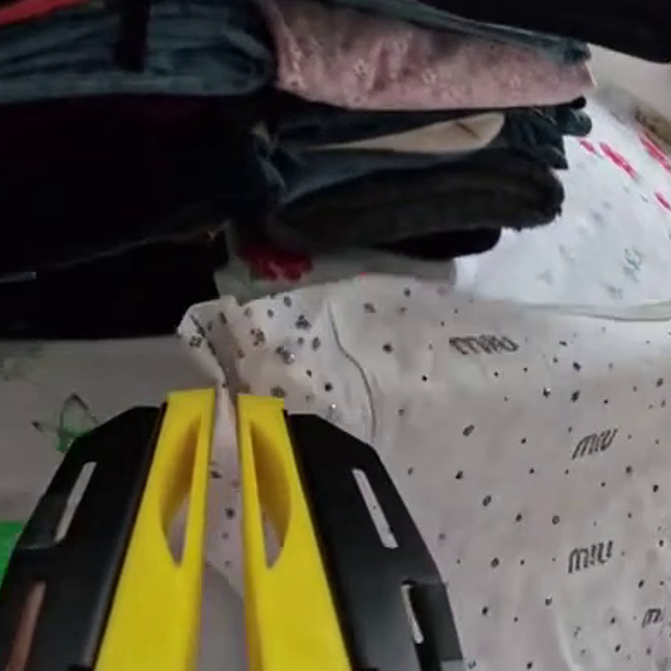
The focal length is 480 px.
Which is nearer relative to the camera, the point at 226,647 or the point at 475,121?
the point at 226,647

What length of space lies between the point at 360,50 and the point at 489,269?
1.457ft

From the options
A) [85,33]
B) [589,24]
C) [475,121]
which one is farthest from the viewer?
[475,121]

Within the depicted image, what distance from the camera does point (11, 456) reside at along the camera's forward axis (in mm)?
328

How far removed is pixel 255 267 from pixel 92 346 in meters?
0.206

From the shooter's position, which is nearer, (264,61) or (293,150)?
(264,61)

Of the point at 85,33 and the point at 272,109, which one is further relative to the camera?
the point at 272,109

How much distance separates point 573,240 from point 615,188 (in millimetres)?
477

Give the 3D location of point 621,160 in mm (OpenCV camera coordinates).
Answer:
(937, -572, 1407)

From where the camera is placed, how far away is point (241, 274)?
1.739 feet

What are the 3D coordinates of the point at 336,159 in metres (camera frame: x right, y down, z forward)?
(0.005, -0.187, 0.503)

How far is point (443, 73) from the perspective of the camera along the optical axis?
368 mm

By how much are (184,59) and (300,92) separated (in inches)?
3.35

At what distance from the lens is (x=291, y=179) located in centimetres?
48.4

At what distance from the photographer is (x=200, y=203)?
394 mm

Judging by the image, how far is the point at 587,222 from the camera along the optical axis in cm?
97.6

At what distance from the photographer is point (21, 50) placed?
0.752 ft

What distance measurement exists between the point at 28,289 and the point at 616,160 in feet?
5.285

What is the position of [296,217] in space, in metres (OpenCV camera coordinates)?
(-0.040, -0.130, 0.529)

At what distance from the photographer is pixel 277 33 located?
0.314 meters

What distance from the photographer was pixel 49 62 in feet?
0.810

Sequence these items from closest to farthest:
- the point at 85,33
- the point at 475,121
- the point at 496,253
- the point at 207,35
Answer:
the point at 85,33 → the point at 207,35 → the point at 475,121 → the point at 496,253

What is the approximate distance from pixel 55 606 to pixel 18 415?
370 mm
